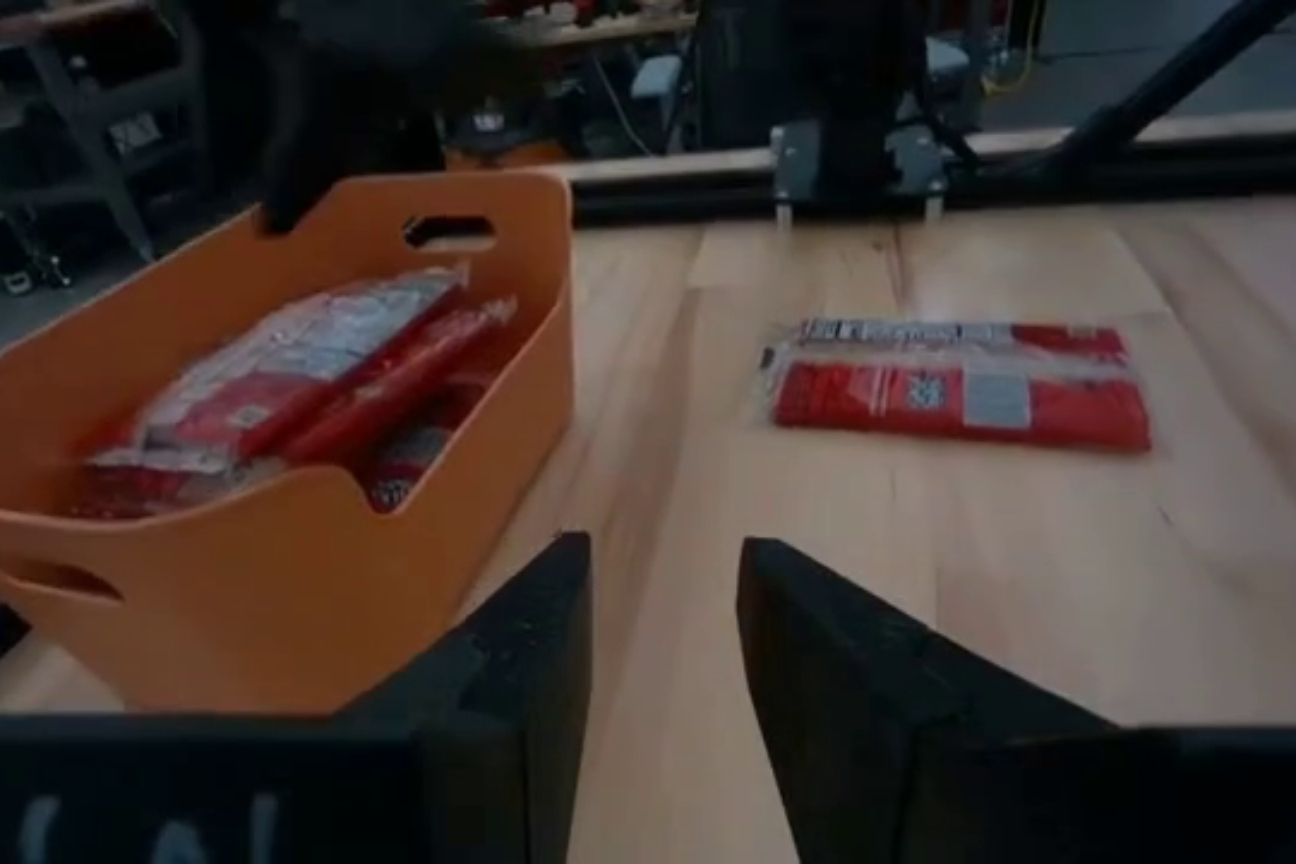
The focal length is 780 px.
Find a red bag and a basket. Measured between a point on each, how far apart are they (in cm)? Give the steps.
Red bag: pixel (987, 382), depth ≈ 36.9 cm
Basket: pixel (246, 603), depth ≈ 22.2 cm
Offset across the image ≈ 29.5 cm
Depth offset = 36.9 - 22.2 = 14.7 cm
Distance = sqrt(offset across the image^2 + depth offset^2) = sqrt(29.5^2 + 14.7^2) = 33.0 cm
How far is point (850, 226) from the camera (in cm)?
57.2
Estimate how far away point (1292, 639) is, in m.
0.25
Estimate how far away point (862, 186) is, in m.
0.58
